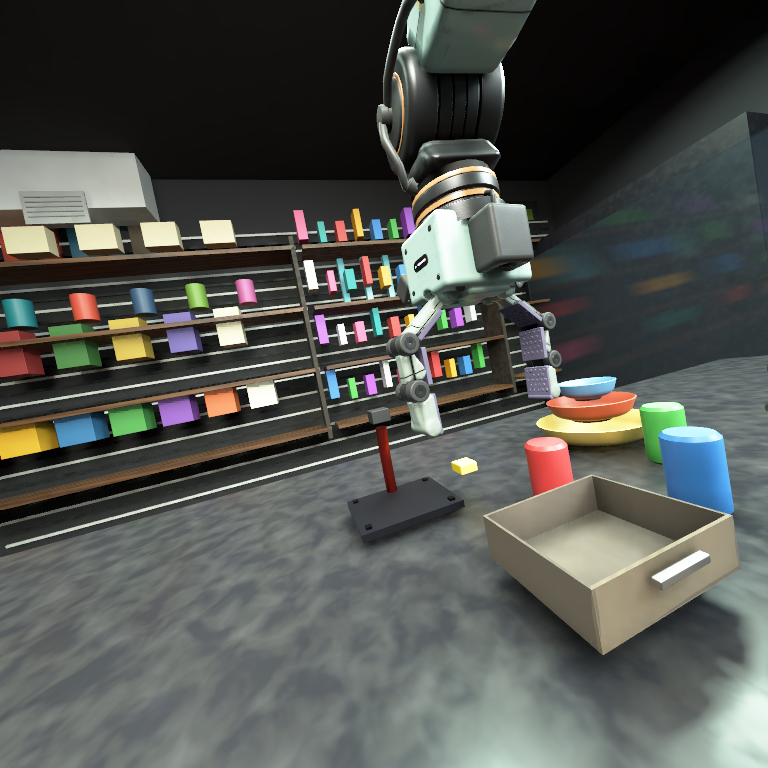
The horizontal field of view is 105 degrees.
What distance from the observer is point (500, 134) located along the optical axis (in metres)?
2.424

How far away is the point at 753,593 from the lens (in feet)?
0.859

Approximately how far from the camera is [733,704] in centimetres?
19.2

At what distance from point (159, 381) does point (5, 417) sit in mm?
913

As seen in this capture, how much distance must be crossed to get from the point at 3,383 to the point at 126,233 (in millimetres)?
1283

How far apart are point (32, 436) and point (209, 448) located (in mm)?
923

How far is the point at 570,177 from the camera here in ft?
9.872

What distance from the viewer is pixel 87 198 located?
1.860 metres

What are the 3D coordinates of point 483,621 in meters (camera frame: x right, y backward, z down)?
(0.098, -0.286, 0.234)

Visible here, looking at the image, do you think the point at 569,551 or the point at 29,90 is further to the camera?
the point at 29,90

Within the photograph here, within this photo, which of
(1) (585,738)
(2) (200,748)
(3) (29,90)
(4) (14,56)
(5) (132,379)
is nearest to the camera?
(1) (585,738)

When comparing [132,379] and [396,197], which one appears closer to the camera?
[132,379]

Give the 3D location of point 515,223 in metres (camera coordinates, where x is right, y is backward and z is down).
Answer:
(0.081, -0.179, -0.099)

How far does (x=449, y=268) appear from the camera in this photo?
185 millimetres

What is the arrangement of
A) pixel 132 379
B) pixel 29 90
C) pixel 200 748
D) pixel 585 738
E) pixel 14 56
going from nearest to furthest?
pixel 585 738, pixel 200 748, pixel 14 56, pixel 29 90, pixel 132 379

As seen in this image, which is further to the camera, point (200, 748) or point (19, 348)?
point (19, 348)

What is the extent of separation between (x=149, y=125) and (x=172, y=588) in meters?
2.586

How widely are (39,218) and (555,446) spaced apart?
294.1 cm

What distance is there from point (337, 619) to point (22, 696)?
332mm

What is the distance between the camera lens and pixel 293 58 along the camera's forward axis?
1.576 metres

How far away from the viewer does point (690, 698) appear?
0.199 m

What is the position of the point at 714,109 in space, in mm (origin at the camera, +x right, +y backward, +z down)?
(2285, -2005, -1898)

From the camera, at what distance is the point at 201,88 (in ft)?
5.365
